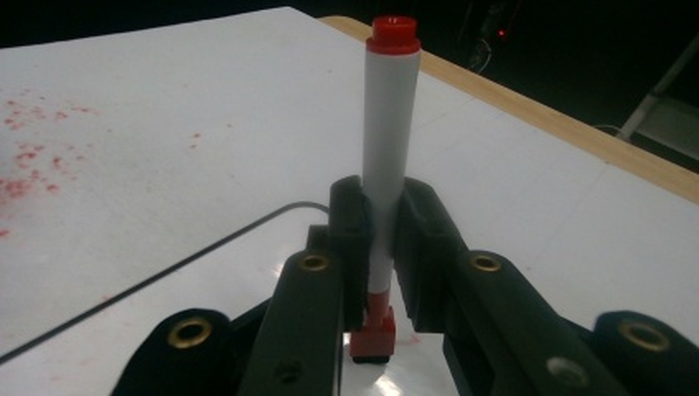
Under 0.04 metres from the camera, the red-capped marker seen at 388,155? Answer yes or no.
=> No
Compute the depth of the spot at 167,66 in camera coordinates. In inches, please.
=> That's 11.8 inches.
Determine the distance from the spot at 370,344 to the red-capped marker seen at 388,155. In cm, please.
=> That's roughly 6.3 centimetres.
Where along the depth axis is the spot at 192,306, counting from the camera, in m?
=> 0.148 metres from the camera.
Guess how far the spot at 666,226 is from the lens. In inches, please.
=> Approximately 9.0 inches.
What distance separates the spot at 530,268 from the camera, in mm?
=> Depth: 189 millimetres.
